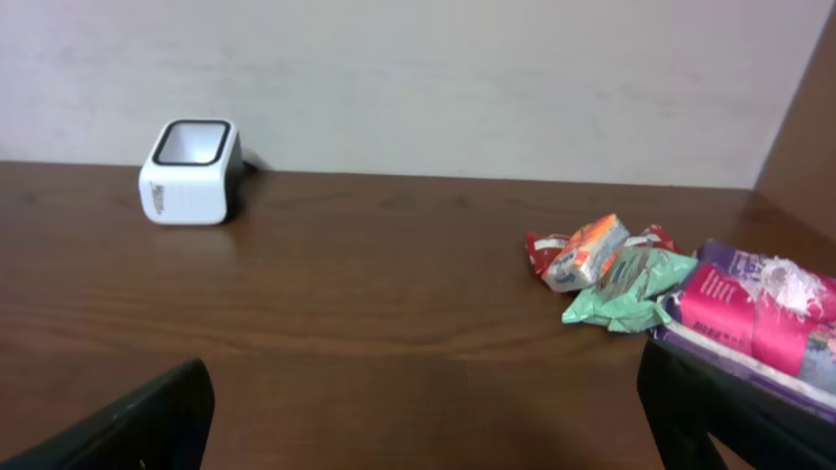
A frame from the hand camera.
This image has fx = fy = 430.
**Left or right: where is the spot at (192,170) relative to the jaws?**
left

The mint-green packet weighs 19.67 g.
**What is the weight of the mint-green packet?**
The mint-green packet weighs 19.67 g.

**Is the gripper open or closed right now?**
It's open.

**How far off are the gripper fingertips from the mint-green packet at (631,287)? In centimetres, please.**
roughly 29.9 centimetres

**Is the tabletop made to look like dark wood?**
Yes, it is.

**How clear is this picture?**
It is a bit soft and grainy, but the main objects are easy to make out.

